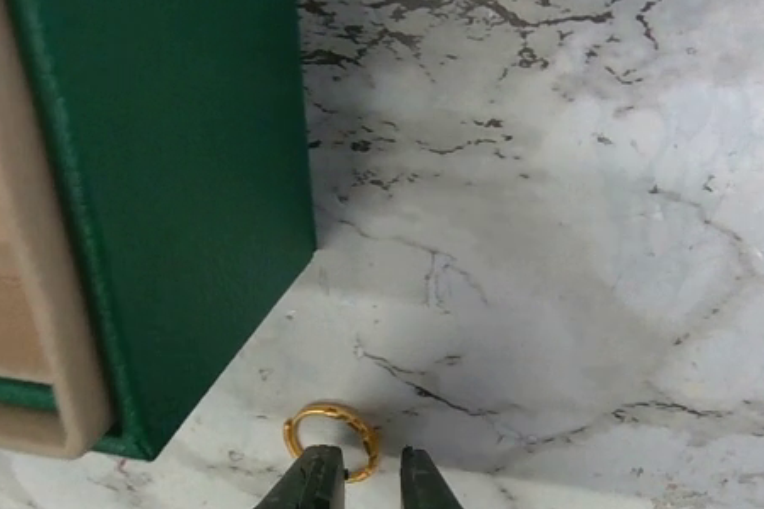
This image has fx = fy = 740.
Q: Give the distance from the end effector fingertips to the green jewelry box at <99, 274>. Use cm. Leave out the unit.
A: 8.4
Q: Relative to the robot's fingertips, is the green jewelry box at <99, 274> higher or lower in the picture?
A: higher
